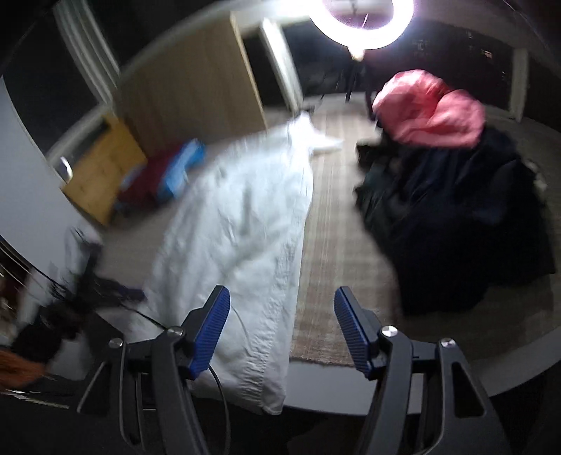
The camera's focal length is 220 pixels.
> In three-dimensional space, how far apart are the wooden headboard at 102,168 and the white garment at 245,228? Spell it out.
Sixty-seven centimetres.
> Check whether the distance from the camera to the white garment at 245,228 exceeds 70 centimetres. (Y/N)
N.
> 100 centimetres — is the wooden headboard at 102,168 closer than that to the camera? (Y/N)
Y.
> What distance is the spot at pixel 164,110 from the camera at? Spell it out.
Fifty-eight centimetres.
> What's the z-distance of the spot at pixel 211,267 from the camera? Spell it out.
Thirty-three centimetres.
